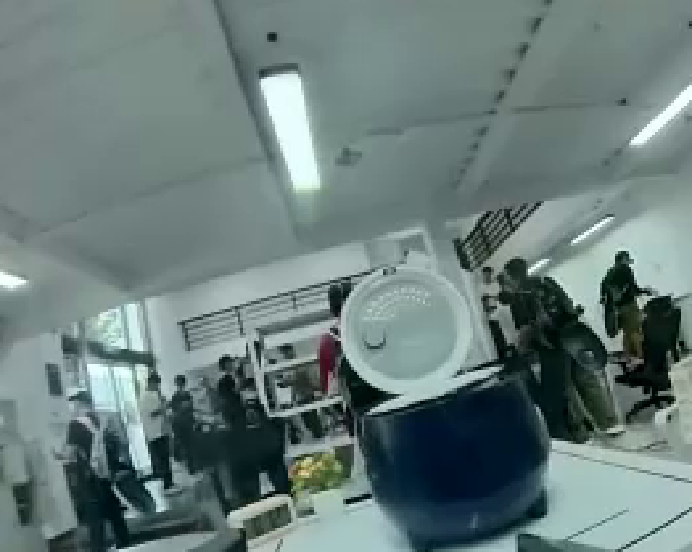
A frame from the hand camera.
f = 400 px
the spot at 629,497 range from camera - 0.42 m
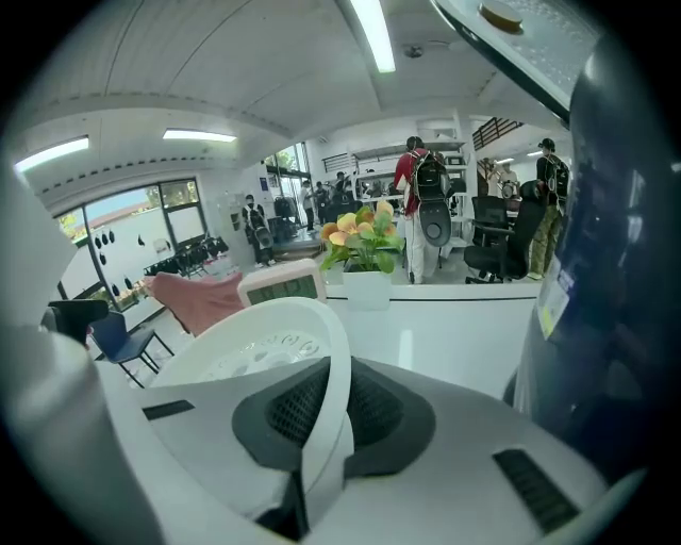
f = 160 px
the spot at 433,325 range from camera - 0.19 m
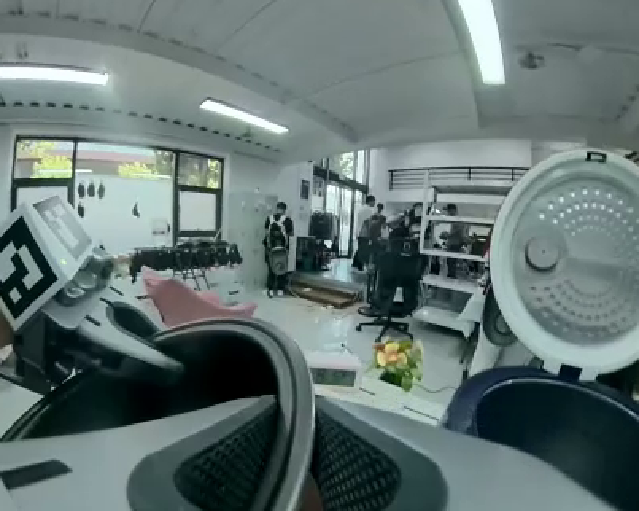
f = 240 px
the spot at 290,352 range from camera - 0.11 m
